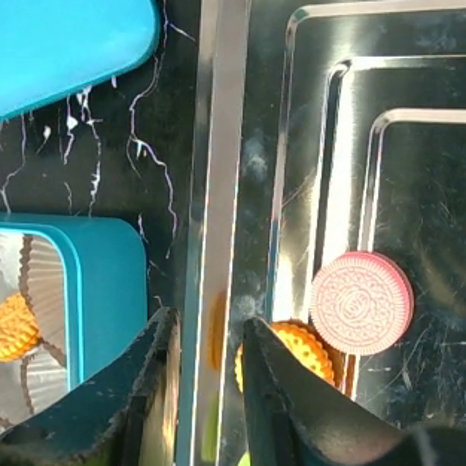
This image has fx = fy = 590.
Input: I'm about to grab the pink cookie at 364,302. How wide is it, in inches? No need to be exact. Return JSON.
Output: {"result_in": 2}
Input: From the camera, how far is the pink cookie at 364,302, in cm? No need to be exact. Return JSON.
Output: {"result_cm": 25}
